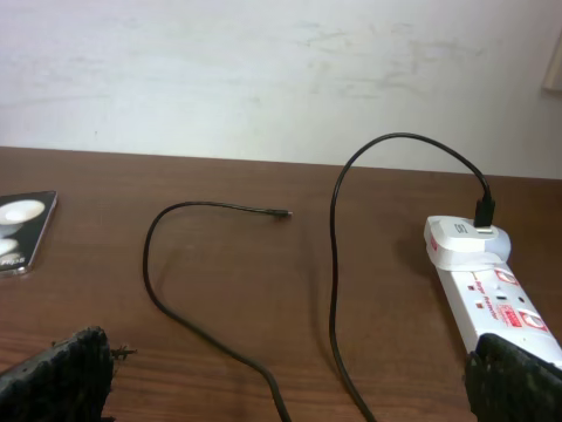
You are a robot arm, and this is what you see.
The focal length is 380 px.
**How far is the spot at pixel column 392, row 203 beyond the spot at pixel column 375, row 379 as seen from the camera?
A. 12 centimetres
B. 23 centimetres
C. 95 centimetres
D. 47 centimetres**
B.

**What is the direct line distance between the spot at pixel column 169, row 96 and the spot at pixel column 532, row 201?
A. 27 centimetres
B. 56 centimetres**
B.

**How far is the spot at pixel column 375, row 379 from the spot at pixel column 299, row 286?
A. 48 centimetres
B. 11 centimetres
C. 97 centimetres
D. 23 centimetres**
B.

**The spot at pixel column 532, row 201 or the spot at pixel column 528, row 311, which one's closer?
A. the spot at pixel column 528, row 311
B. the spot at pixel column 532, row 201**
A.

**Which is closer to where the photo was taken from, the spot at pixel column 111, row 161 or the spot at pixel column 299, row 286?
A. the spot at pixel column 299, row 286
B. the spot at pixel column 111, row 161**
A.

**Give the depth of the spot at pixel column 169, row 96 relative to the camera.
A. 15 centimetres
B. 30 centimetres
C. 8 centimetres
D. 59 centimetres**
D.

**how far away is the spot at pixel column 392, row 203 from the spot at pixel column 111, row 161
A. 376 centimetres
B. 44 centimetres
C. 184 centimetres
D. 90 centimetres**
B.

